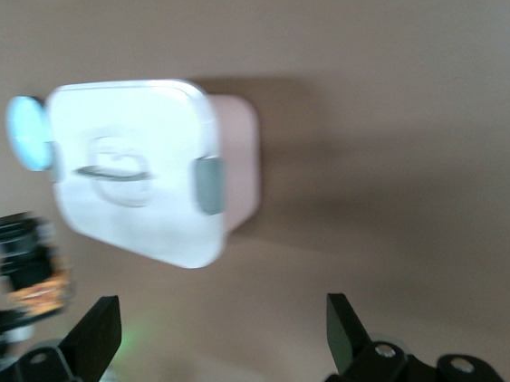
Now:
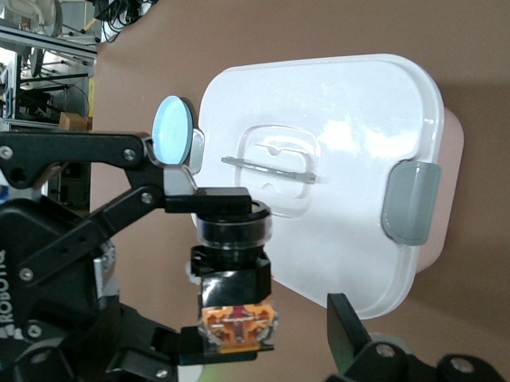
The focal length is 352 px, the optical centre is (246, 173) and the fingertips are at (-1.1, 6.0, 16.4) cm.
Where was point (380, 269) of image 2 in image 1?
[202, 233]
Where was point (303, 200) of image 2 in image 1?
[148, 192]
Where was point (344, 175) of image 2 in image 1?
[167, 171]
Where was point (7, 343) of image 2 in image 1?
out of view
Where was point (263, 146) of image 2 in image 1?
[107, 153]
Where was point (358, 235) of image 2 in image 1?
[185, 213]
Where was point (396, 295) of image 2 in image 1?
[215, 247]
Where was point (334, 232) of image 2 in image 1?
[172, 212]
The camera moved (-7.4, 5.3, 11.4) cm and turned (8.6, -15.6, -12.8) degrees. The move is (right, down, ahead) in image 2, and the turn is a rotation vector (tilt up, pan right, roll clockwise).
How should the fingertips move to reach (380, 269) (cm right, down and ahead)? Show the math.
Same point in image 1: (202, 233)
Lens distortion: small
Corrected for the turn = (202, 233) rotated by (-8.6, 15.6, 12.8) degrees = (279, 288)
Parallax in x = 279 - 380 = -101 px
Pixels from centre = 279 - 246 = 33 px
Depth = (focal length · move right - pixels from centre · move ahead) / parallax = (352 · (-7.4) - 33 · 11.4) / (-101) = (-2604.8 - 376.2) / (-101) = -2981 / (-101) = 29.5 cm
Right of the camera = (x - centre x) · depth / focal length = (380 - 246) · 29.5 / 352 = 11.2 cm
Down from the camera = (y - centre y) · depth / focal length = (269 - 173) · 29.5 / 352 = 8.0 cm
Offset = (right, down, depth) - fingertips = (11.2, 8.0, 29.5) - (-1.1, 6.0, 16.4) = (12.3, 2.0, 13.1) cm
If I closed now, would that point be between the fingertips? no
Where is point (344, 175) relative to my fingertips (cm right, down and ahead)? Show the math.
Same point in image 1: (167, 171)
Lens distortion: small
Corrected for the turn = (167, 171) rotated by (-8.6, 15.6, 12.8) degrees = (260, 217)
Parallax in x = 260 - 344 = -84 px
Pixels from centre = 260 - 246 = 14 px
Depth = (focal length · move right - pixels from centre · move ahead) / parallax = (352 · (-7.4) - 14 · 11.4) / (-84) = (-2604.8 - 159.6) / (-84) = -2764.4 / (-84) = 32.9 cm
Right of the camera = (x - centre x) · depth / focal length = (344 - 246) · 32.9 / 352 = 9.2 cm
Down from the camera = (y - centre y) · depth / focal length = (175 - 173) · 32.9 / 352 = 0.2 cm
Offset = (right, down, depth) - fingertips = (9.2, 0.2, 32.9) - (-1.1, 6.0, 16.4) = (10.3, -5.8, 16.5) cm
If I closed now, would that point be between the fingertips? no
